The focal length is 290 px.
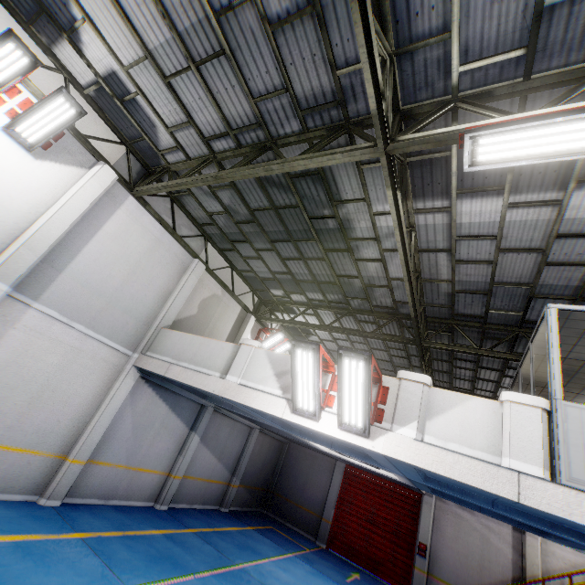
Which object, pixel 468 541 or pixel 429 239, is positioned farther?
pixel 468 541

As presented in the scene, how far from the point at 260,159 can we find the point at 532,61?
539cm

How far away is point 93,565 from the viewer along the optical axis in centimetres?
592

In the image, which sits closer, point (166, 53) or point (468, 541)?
point (166, 53)

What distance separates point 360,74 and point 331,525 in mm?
18196

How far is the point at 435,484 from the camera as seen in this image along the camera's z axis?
729 centimetres

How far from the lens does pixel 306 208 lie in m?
8.41

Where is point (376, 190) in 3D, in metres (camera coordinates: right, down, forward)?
(2.02, -2.46, 7.07)

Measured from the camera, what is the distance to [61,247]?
24.5 ft

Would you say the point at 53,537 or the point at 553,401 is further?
the point at 53,537

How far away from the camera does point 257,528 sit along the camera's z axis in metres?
12.8

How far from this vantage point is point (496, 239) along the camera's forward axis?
693 centimetres

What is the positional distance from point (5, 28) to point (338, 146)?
302 inches

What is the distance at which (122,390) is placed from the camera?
8.84m

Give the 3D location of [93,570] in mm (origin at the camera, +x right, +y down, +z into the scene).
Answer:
(-3916, 5483, 5762)

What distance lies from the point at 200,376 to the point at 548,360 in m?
7.39

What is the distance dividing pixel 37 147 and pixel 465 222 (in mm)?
10081

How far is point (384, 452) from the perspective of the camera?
5.10 metres

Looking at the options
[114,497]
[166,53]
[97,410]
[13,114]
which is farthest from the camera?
[114,497]

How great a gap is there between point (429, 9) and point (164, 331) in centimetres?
982

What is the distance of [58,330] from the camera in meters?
7.55

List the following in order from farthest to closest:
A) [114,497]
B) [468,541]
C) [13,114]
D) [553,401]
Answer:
[468,541] → [114,497] → [13,114] → [553,401]

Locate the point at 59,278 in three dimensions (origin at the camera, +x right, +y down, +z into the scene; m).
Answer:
(-5.95, -0.36, 7.48)
